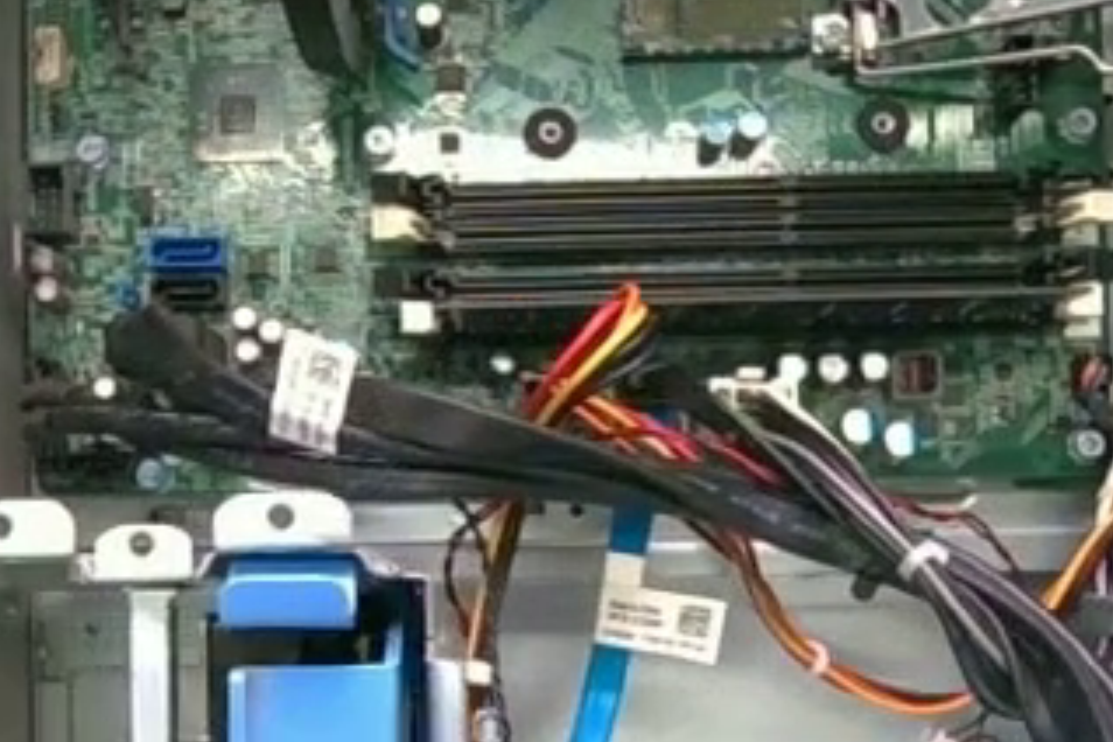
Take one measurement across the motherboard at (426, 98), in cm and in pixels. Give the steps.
Actual size ≈ 24.5 cm
Edges: (29, 98), (1104, 98)
Size in the image = 1104 - 29 = 1075 px
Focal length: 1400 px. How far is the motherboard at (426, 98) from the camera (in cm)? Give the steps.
Distance from the camera = focal length · actual size / size in the image = 1400 · 24.5 / 1075 = 31.9 cm
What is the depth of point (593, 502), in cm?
25.5
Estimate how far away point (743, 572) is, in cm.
28.7
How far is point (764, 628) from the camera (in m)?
0.33
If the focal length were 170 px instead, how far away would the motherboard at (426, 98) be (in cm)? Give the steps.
Distance from the camera = focal length · actual size / size in the image = 170 · 24.5 / 1075 = 3.9 cm
